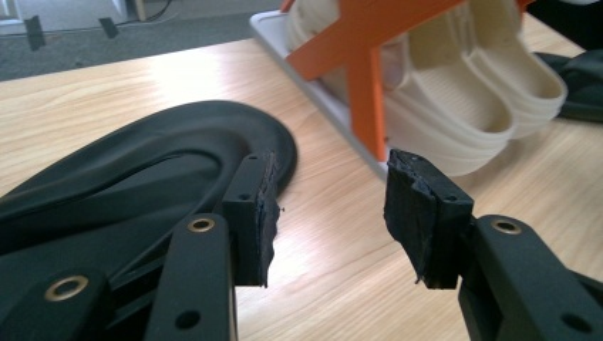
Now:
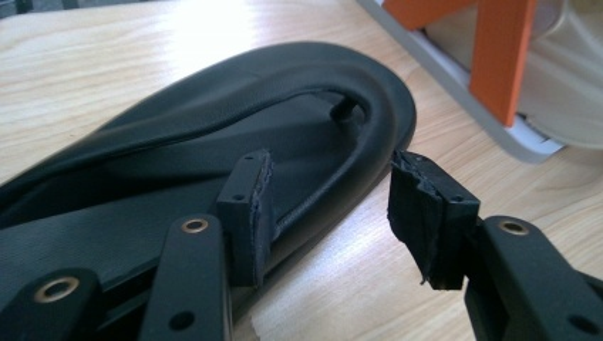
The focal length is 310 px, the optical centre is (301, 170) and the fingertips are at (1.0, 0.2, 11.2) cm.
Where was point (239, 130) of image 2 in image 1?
[133, 183]
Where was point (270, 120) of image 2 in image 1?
[160, 173]
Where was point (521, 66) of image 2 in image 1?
[379, 108]
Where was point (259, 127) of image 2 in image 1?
[149, 180]
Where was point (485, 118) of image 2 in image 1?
[366, 154]
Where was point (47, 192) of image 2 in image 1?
out of view
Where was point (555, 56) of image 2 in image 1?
[407, 103]
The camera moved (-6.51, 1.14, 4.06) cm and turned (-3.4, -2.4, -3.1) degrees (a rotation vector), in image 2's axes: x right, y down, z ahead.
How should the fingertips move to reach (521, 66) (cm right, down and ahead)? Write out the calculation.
Same point in image 1: (379, 108)
Lens distortion: small
With the camera's turn undone = (379, 108) rotated by (3.4, 2.4, 3.1) degrees = (398, 93)
Parallax in x = 398 − 521 = -123 px
Pixels from centre = 398 − 301 = 97 px
Depth = (focal length × move right − pixels from centre × move ahead) / parallax = (310 × (-6.51) − 97 × 4.06) / (-123) = (-2018.1 − 393.82) / (-123) = -2411.92 / (-123) = 19.6 cm
Right of the camera ≈ 14.1 cm
Down from the camera ≈ -6.7 cm
Offset = (right, down, depth) − fingertips = (14.1, -6.7, 19.6) − (1.0, 0.2, 11.2) = (13.1, -6.9, 8.4) cm
If I closed now, would that point be between the fingertips? no
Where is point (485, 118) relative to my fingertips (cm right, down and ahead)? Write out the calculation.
Same point in image 1: (366, 154)
Lens distortion: small
With the camera's turn undone = (366, 154) rotated by (3.4, 2.4, 3.1) degrees = (381, 139)
Parallax in x = 381 − 485 = -104 px
Pixels from centre = 381 − 301 = 80 px
Depth = (focal length × move right − pixels from centre × move ahead) / parallax = (310 × (-6.51) − 80 × 4.06) / (-104) = (-2018.1 − 324.8) / (-104) = -2342.9 / (-104) = 22.5 cm
Right of the camera = (x − centre x) × depth / focal length = (485 − 301) × 22.5 / 310 = 13.4 cm
Down from the camera = (y − centre y) × depth / focal length = (118 − 170) × 22.5 / 310 = -3.8 cm
Offset = (right, down, depth) − fingertips = (13.4, -3.8, 22.5) − (1.0, 0.2, 11.2) = (12.4, -4.0, 11.3) cm
If I closed now, would that point be between the fingertips? no
